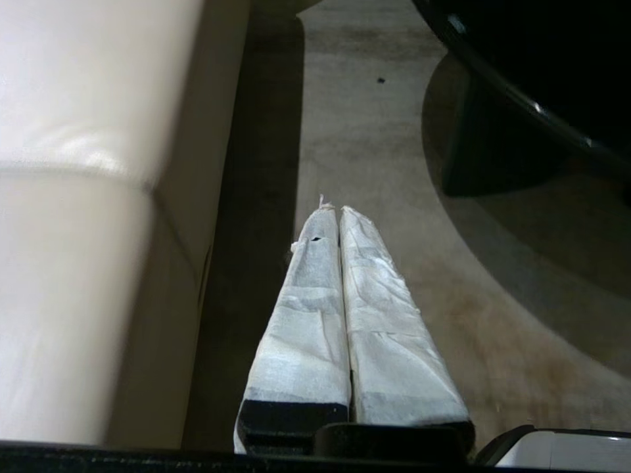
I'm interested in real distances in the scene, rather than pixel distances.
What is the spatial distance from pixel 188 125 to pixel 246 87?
0.611 metres

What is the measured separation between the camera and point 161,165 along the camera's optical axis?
0.371 meters

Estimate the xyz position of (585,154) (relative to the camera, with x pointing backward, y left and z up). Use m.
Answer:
(-0.378, -0.233, 0.071)

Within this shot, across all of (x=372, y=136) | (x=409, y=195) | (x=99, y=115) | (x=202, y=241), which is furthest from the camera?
(x=372, y=136)

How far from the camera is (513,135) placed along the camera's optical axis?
722 millimetres

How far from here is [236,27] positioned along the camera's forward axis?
72.5 centimetres

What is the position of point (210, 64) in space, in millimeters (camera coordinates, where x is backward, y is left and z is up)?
(-526, 132, 215)

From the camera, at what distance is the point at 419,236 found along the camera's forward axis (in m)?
0.814

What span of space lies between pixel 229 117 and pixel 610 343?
0.736 m

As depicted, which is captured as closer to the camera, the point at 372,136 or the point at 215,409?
the point at 215,409

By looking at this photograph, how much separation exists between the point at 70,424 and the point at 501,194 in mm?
835

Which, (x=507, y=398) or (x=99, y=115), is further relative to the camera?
(x=507, y=398)

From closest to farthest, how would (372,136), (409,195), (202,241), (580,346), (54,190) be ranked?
(54,190), (202,241), (580,346), (409,195), (372,136)

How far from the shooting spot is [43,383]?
0.840 feet

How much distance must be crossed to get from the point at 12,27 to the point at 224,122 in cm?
28.3

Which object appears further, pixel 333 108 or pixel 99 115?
pixel 333 108

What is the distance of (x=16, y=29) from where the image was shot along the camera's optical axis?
42.0 centimetres

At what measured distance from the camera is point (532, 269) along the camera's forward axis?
788 millimetres

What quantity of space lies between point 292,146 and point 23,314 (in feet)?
2.282

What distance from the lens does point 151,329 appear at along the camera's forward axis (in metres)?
0.344

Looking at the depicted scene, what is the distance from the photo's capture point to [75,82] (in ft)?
1.280

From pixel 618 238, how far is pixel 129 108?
877mm

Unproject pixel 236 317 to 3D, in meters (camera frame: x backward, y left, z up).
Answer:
(-0.720, 0.136, -0.139)
